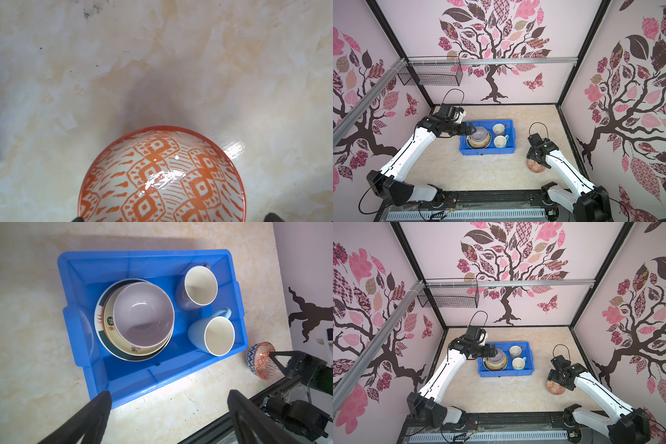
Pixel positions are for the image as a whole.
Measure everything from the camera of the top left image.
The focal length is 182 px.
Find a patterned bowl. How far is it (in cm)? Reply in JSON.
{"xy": [164, 180], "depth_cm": 17.4}
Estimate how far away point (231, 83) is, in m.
0.172
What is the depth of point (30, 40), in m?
0.162
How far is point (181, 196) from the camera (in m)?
0.175
